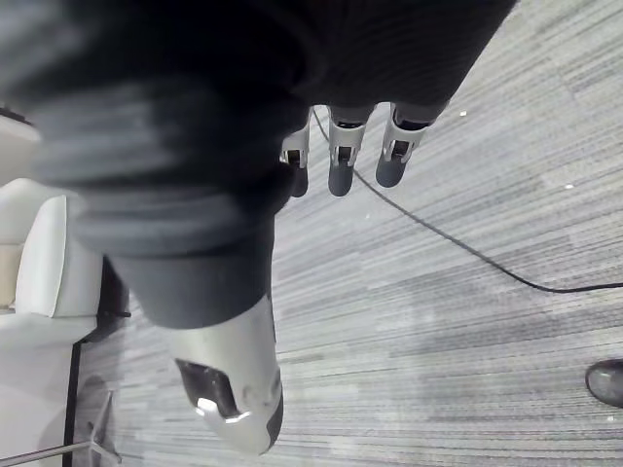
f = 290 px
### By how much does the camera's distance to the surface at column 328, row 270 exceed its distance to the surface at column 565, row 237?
293 millimeters

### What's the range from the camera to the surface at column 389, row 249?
685 millimeters

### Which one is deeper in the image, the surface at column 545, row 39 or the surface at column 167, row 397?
the surface at column 167, row 397

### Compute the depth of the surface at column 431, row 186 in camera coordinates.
653 millimeters

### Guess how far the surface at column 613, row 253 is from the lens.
454 millimeters

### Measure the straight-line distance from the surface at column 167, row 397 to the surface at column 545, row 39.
1573 millimeters

